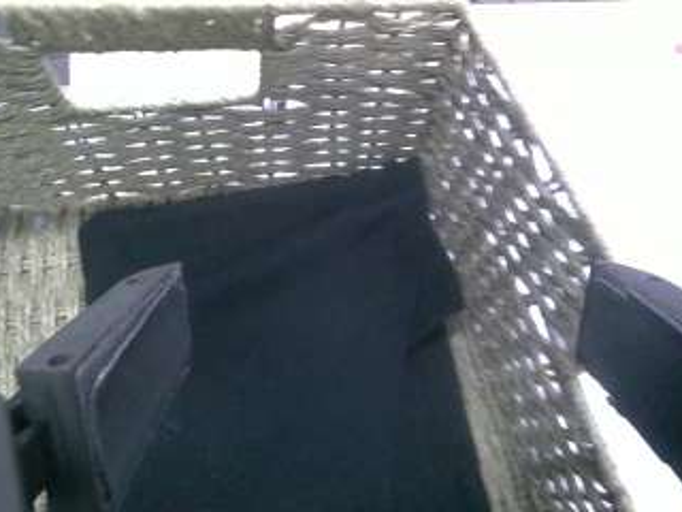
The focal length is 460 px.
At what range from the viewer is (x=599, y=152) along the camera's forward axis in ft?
1.09

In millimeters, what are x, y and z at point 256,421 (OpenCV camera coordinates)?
(-36, 70, 196)

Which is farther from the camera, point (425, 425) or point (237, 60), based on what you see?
point (237, 60)

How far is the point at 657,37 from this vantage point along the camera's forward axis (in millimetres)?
446

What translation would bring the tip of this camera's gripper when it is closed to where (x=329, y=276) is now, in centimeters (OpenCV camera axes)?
(-1.5, 0.3, 11.6)

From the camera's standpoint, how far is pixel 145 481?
182mm

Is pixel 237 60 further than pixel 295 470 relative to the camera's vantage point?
Yes

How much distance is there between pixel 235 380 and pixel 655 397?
0.543 ft

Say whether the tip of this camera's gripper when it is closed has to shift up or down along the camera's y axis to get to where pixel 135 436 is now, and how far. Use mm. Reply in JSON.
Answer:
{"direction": "down", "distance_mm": 21}

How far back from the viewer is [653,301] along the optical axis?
0.253 feet

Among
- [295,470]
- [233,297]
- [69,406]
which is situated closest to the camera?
[69,406]

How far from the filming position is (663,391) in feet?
0.24

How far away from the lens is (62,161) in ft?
0.71

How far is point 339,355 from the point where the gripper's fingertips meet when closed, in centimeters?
10.6

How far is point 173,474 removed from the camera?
0.601ft

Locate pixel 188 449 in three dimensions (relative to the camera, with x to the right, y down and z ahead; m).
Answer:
(-0.062, 0.079, 0.188)

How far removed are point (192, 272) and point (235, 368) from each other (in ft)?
0.18

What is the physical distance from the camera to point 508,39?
1.340ft

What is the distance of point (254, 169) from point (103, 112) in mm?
78

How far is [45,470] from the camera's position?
0.202 ft

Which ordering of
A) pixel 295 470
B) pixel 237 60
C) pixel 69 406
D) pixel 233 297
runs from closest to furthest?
pixel 69 406, pixel 295 470, pixel 233 297, pixel 237 60

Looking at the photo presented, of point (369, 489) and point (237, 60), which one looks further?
point (237, 60)

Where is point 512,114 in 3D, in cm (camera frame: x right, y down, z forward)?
(6.3, -5.2, 16.9)

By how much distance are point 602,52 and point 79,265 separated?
45.7cm

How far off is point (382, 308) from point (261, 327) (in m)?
0.06

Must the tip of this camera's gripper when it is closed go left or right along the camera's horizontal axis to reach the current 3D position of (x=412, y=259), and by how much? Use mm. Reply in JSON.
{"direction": "right", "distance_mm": 26}

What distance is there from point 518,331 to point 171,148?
0.18 metres
